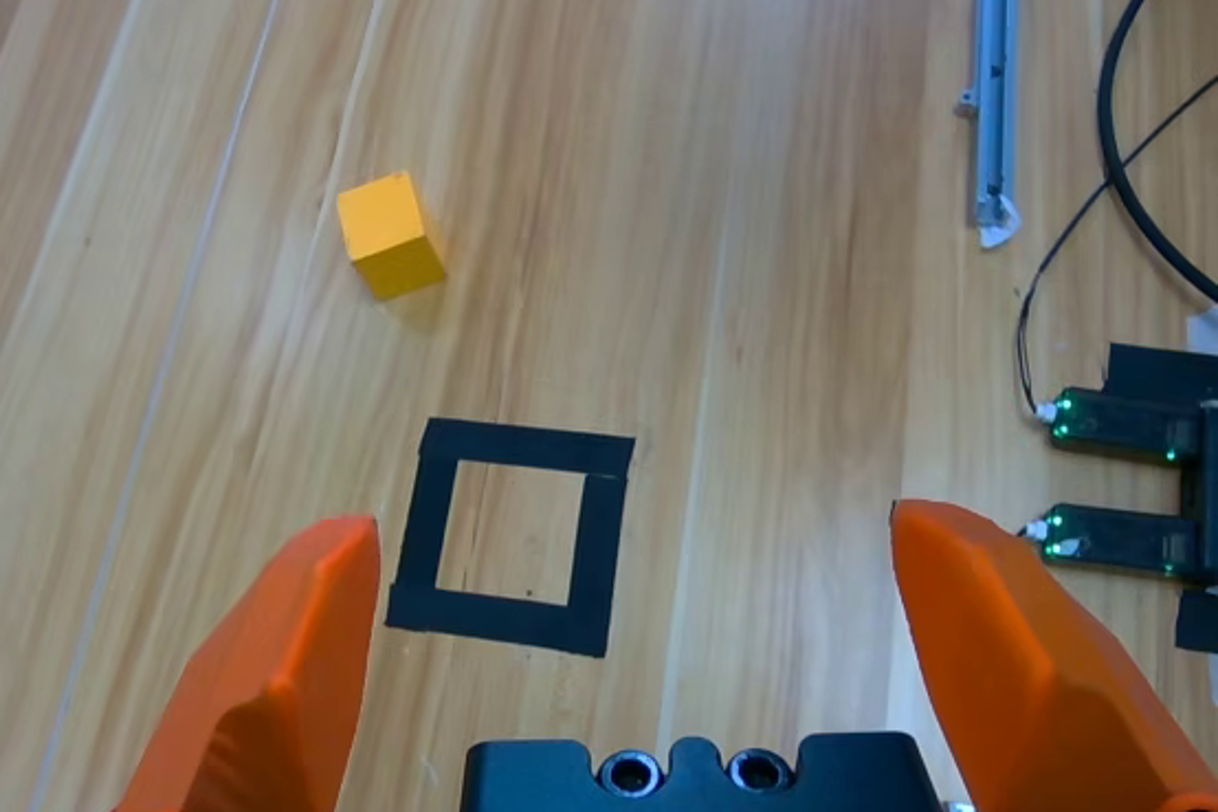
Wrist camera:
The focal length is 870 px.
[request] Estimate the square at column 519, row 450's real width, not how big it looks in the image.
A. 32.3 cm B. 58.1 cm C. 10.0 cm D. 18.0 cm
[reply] C.
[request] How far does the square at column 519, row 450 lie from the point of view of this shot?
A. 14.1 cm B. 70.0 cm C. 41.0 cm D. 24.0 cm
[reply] C.
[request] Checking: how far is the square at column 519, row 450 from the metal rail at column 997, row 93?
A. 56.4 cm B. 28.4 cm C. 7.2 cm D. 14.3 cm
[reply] B.
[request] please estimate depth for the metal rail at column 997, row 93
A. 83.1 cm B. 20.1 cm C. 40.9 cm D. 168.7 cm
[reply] C.
